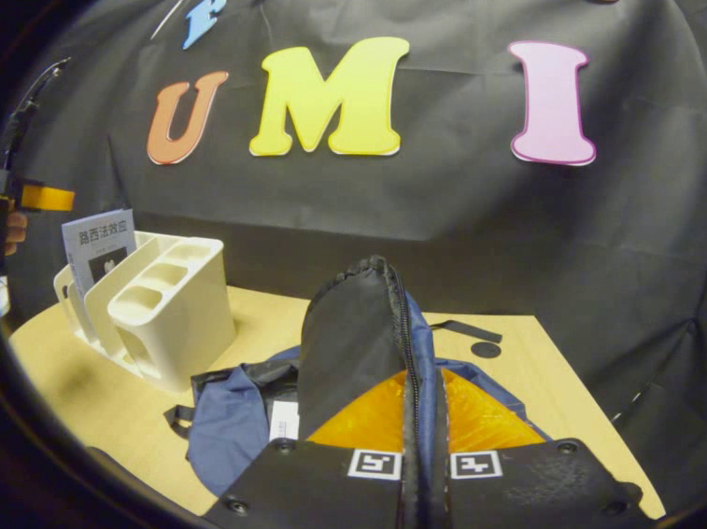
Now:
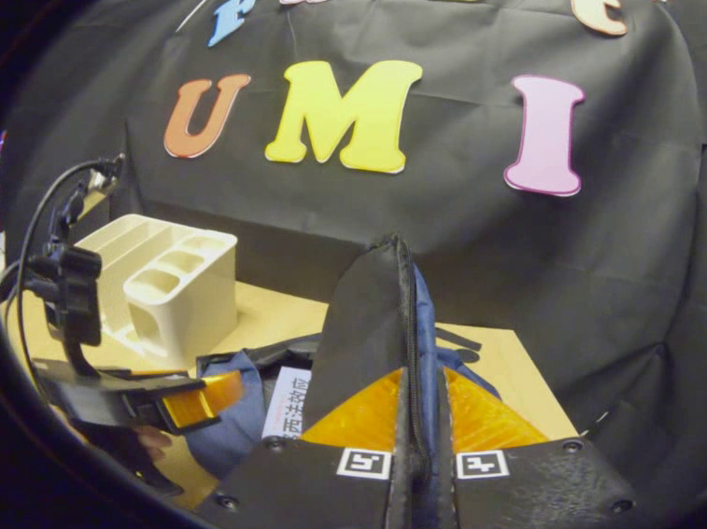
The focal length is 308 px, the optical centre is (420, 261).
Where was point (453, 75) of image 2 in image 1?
[443, 46]
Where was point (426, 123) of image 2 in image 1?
[419, 98]
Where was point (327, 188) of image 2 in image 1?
[318, 179]
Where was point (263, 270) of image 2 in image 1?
[258, 272]
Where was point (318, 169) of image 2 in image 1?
[307, 159]
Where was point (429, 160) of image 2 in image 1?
[426, 137]
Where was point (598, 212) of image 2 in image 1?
[615, 182]
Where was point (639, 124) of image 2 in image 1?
[646, 87]
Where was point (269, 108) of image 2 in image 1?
[250, 102]
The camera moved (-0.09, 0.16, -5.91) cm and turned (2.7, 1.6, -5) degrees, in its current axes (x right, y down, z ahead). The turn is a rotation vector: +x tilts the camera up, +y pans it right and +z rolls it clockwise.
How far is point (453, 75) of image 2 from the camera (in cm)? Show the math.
Match in image 1: (443, 46)
Lens distortion: too large to triangulate
Depth ≈ 55.8 cm
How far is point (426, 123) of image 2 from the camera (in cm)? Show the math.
Match in image 1: (419, 98)
Lens distortion: too large to triangulate
Depth ≈ 58.4 cm
